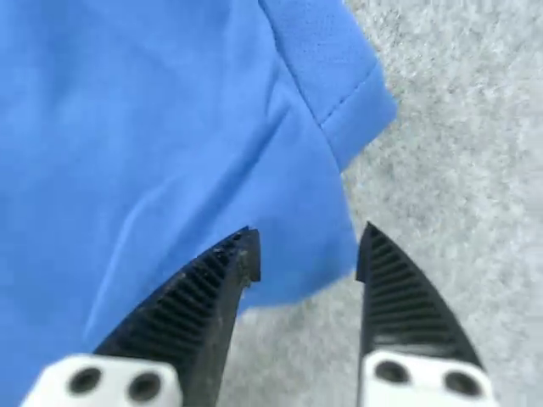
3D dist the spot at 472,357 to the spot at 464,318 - 16 cm
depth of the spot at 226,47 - 13 cm
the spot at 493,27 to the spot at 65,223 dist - 19 cm
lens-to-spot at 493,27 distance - 17 cm
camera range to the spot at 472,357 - 8 cm
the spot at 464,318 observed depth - 22 cm
